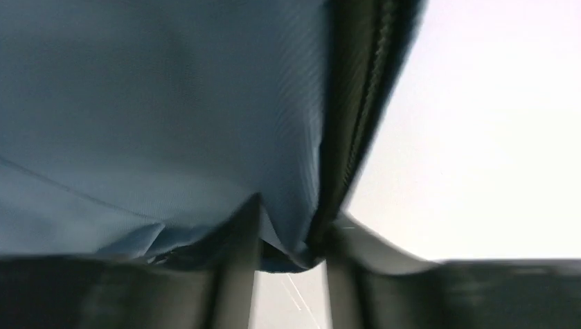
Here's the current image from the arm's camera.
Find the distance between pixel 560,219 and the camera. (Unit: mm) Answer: 271 mm.
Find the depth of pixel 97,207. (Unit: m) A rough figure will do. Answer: 0.19 m.
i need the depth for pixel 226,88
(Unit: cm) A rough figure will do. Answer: 14 cm.
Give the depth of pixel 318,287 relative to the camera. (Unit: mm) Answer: 345 mm.
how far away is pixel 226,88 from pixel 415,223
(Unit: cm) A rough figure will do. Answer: 23 cm.
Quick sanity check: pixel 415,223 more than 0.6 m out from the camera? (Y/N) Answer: N.
